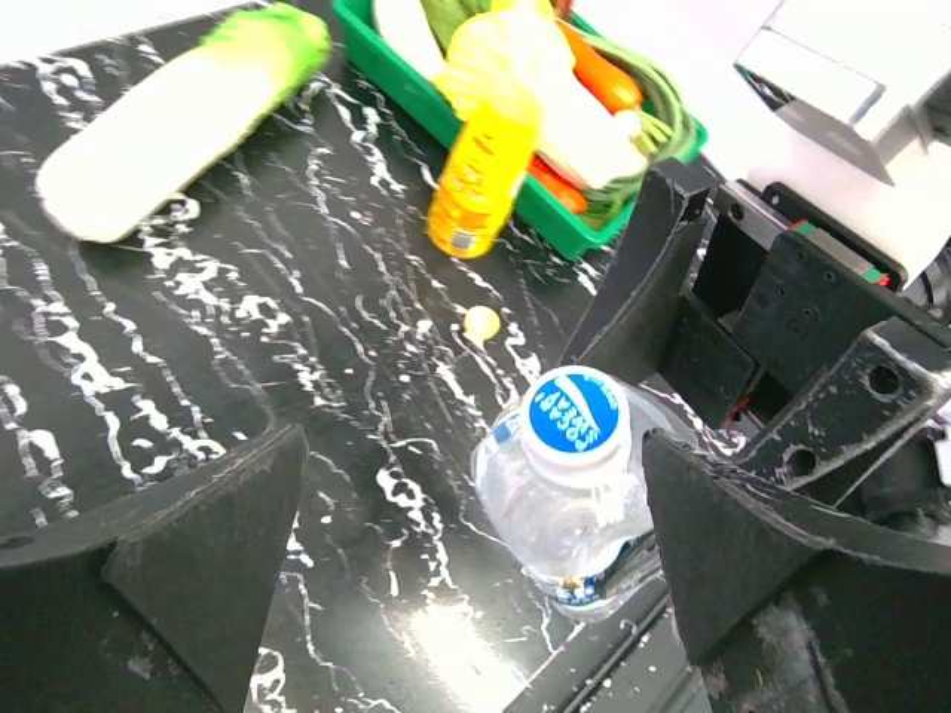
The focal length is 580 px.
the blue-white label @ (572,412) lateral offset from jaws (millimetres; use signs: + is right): +27
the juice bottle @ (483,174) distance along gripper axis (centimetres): 34.1
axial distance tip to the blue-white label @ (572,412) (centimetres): 0.9
